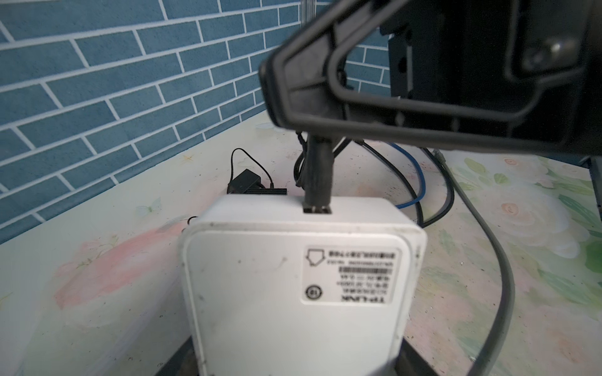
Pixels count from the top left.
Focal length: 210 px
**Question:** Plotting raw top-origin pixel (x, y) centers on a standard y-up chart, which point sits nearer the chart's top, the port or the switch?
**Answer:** the switch

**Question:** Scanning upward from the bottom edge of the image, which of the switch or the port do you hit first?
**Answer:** the switch

